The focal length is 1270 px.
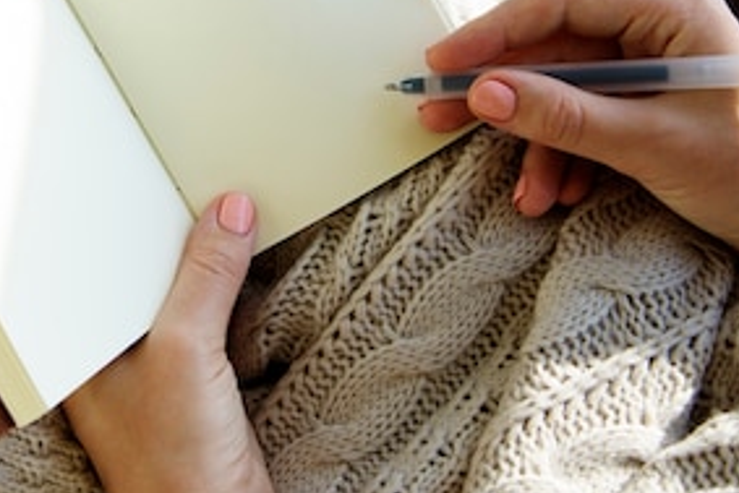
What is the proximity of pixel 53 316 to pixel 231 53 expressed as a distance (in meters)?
0.14

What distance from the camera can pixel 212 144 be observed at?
531mm

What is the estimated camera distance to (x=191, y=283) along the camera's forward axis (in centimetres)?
51

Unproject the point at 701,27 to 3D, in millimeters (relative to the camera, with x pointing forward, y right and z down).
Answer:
(542, 137, -92)

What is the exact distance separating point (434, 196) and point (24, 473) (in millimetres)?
209

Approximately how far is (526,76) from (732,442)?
0.16m

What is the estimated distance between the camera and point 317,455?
539mm

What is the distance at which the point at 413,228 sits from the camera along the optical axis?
0.55m

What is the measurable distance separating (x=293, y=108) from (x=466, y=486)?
17 cm

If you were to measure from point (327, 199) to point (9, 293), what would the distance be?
152 mm

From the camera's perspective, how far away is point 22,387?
0.45m

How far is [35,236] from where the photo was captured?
459 mm

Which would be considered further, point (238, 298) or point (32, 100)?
point (238, 298)

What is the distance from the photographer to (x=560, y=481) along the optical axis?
508 mm

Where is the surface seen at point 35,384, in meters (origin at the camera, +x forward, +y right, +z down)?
(0.45, -0.12, 0.05)

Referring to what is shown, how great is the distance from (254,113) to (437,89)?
8 cm

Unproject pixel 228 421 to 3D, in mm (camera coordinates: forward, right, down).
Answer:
(522, -57, 71)

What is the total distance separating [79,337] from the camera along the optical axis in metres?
0.47

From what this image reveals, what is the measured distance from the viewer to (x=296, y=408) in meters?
0.55
